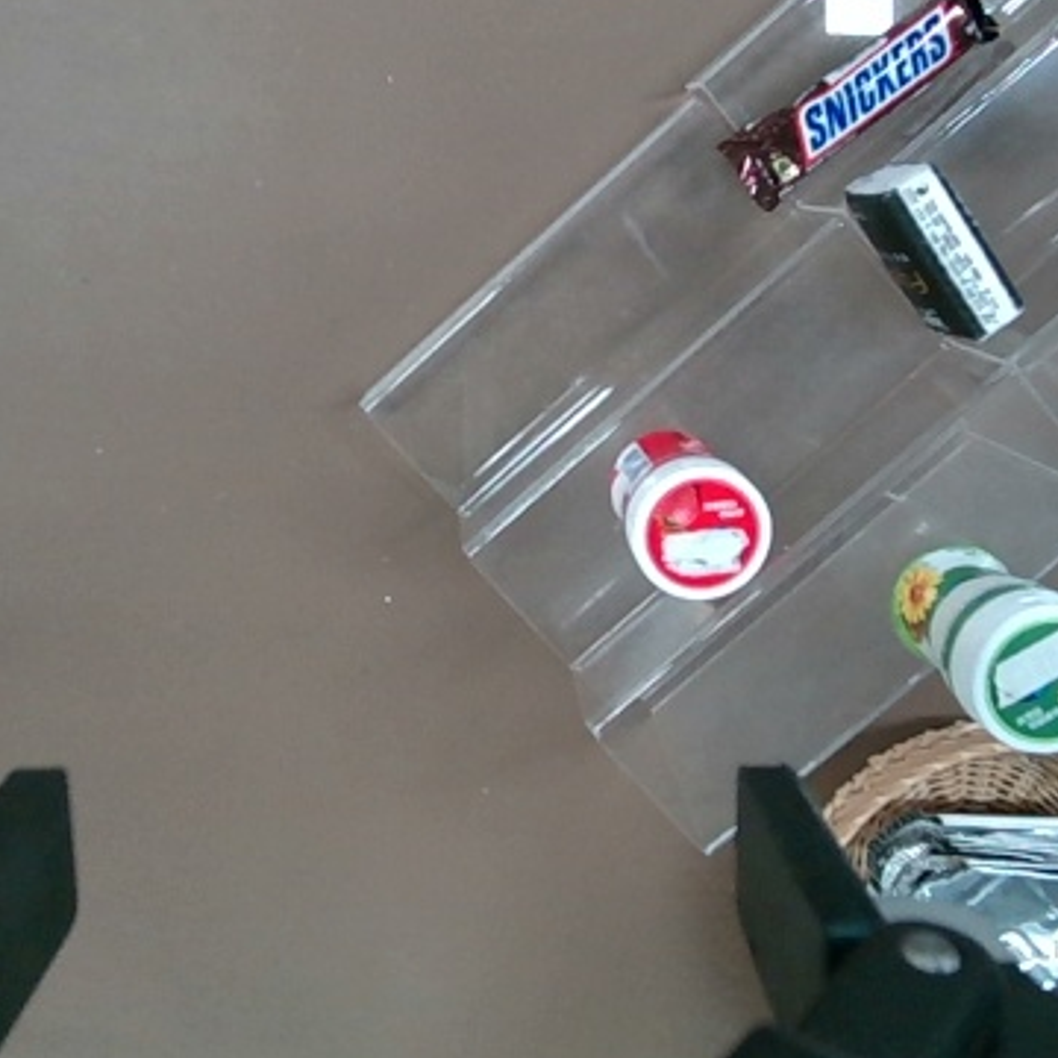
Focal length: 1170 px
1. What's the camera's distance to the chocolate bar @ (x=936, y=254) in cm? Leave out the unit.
42.9
